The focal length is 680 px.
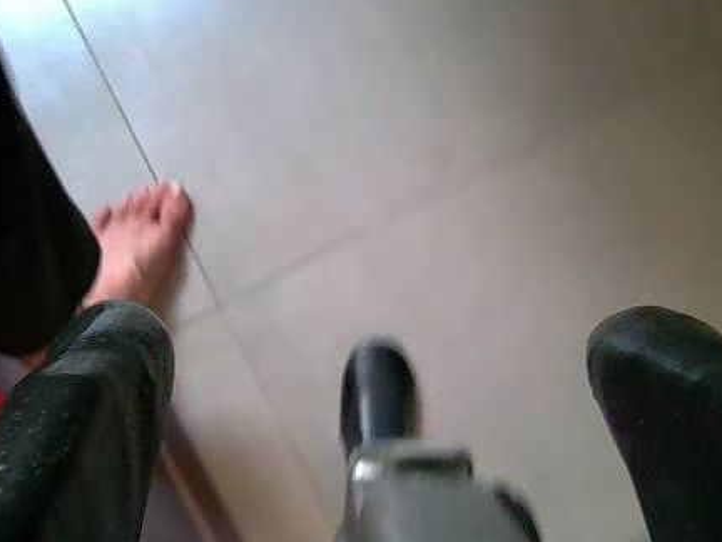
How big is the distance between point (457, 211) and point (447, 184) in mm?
30

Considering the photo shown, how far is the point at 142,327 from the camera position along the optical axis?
0.096 m

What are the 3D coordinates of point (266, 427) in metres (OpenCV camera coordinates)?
(-0.095, 0.158, 0.682)

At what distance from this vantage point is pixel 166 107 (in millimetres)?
728

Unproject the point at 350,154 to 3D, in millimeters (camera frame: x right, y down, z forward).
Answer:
(-11, -121, 724)

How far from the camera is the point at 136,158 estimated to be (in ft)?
2.367

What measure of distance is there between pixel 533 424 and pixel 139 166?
0.488 metres

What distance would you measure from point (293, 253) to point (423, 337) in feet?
0.523

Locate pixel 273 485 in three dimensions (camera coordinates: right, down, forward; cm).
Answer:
(-8.8, 21.6, 67.5)

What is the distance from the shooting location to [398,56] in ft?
2.437

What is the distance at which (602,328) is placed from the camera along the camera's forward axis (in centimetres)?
10.6

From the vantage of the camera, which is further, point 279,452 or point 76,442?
point 279,452

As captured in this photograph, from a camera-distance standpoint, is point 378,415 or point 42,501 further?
point 378,415

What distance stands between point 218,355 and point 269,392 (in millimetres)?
65

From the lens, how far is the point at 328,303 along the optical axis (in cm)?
70.3

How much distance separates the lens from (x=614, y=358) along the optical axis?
9.8 cm

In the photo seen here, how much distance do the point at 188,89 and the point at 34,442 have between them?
0.715 meters

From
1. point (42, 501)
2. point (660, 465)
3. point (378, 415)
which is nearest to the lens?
point (42, 501)

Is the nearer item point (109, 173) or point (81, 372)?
point (81, 372)

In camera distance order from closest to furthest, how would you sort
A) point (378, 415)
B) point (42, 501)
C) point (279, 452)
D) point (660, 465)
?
point (42, 501), point (660, 465), point (378, 415), point (279, 452)

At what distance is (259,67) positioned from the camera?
734 millimetres

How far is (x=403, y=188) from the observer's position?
2.367ft

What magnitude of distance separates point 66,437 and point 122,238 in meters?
0.650
